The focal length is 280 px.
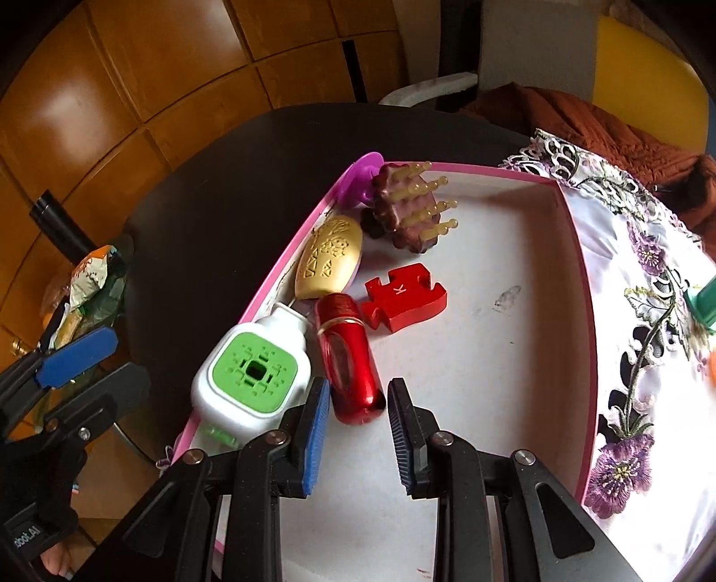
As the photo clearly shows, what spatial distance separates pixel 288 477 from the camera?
2.59 inches

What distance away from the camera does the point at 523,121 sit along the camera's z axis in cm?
40.2

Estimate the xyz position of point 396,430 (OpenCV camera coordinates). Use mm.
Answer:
(15, 42, 92)

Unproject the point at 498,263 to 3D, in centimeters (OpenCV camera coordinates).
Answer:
(9.6, -3.4, 16.6)

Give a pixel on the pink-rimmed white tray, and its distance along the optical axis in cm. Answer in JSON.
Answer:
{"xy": [577, 250], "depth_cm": 12.5}

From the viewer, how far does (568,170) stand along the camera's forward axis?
202 millimetres

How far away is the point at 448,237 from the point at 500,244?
3.9 cm

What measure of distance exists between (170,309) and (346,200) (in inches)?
7.75

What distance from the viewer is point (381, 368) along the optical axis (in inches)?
5.82

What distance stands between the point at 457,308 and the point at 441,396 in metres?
0.054

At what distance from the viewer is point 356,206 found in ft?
0.728

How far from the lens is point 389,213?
156 mm

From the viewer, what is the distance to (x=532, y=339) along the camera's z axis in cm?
13.3

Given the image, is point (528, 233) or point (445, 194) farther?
point (445, 194)

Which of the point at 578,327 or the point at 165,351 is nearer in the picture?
the point at 578,327

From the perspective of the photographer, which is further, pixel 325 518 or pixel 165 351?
pixel 165 351

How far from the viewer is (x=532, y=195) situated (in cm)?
17.7

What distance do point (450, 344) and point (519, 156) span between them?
258 millimetres
